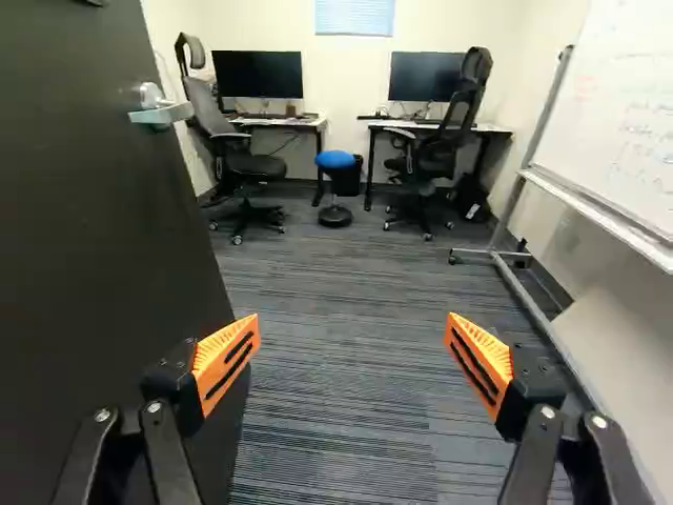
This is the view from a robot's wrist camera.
How much farther than the surface at [525, 461] is the surface at [593, 107] from the camera? (Unit: m) Leave out the unit.
=> 0.92
How much farther than the surface at [348, 45] is the surface at [323, 138] from the camera? (Unit: m) Leave out the unit.
=> 0.46
How much farther than the surface at [555, 422] is the surface at [318, 116] from the camera? (Unit: m) Leave out the unit.
=> 2.53
Find the depth of the surface at [361, 289]. (Unit: m) Leave out the unit.
=> 1.57
How distant is the surface at [593, 107] from the surface at [348, 45]? (Unit: m) Leave out the unit.
=> 2.18
What is the distance between the surface at [361, 289] and the surface at [318, 116], measured point to point? (Unit: m) Leave out the unit.
=> 2.05
What is the true 3D distance from the surface at [525, 461] to the surface at [323, 138]? (Unit: m) Leave out the unit.
=> 3.11
